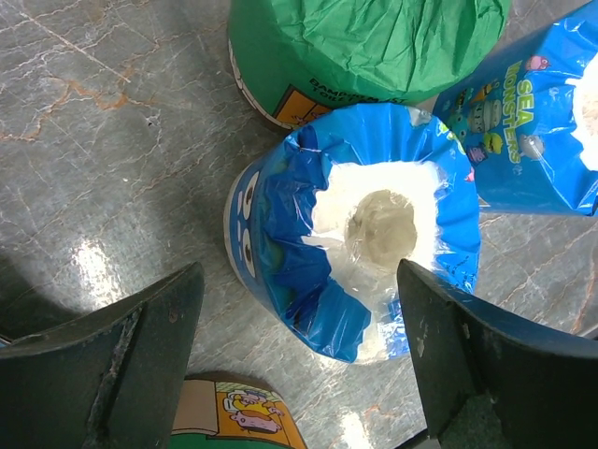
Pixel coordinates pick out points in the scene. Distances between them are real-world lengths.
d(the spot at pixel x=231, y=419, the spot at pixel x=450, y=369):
12.5 cm
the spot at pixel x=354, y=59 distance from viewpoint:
13.2 cm
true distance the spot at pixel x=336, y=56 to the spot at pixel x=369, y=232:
6.9 cm
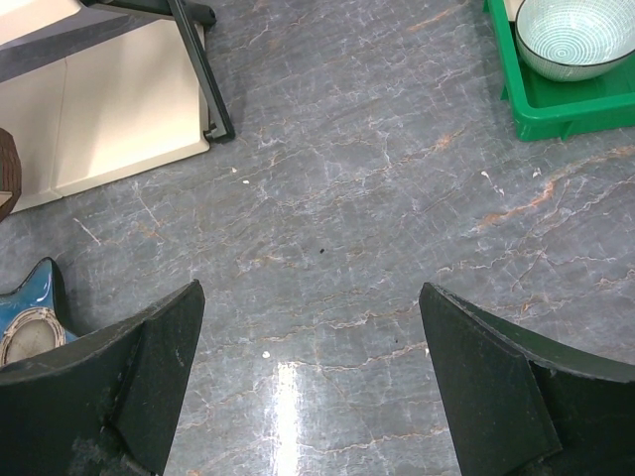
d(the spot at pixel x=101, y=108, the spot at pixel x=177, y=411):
55.3 cm
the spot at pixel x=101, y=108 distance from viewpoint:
54.6 cm
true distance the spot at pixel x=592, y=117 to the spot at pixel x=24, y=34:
48.2 cm
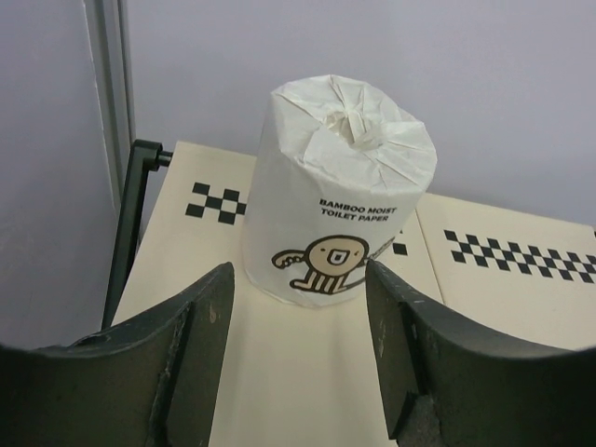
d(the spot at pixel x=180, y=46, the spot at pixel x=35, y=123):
17.2 cm
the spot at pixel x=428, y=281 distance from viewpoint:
29.5 cm
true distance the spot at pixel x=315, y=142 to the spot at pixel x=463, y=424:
14.3 cm
